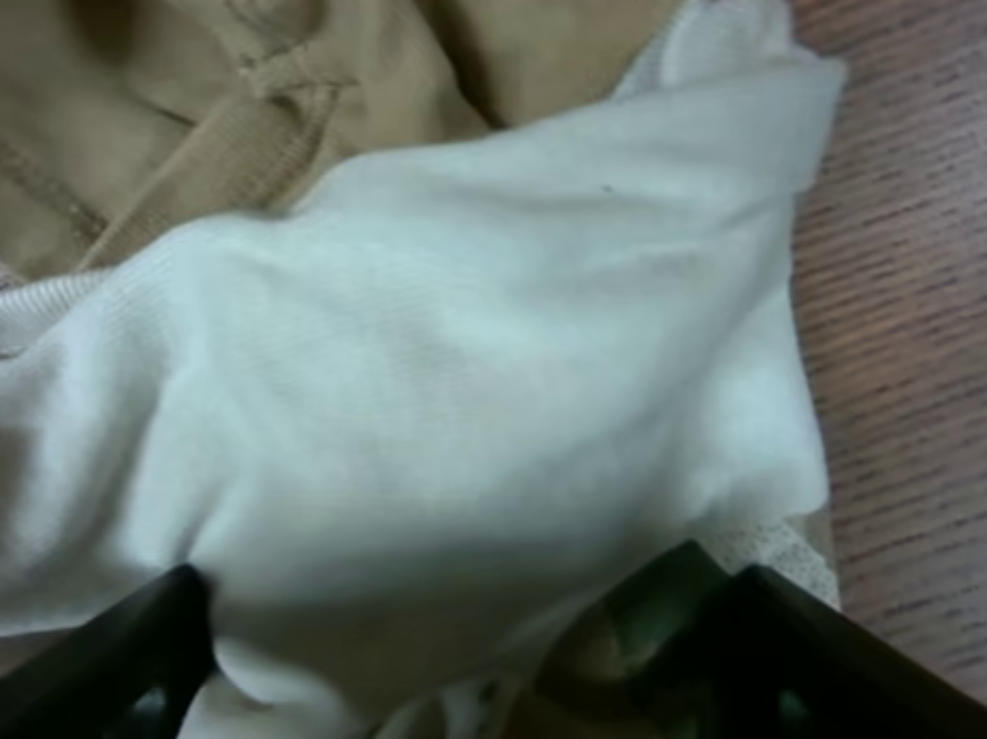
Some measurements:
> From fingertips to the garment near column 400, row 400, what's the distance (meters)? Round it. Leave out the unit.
0.03
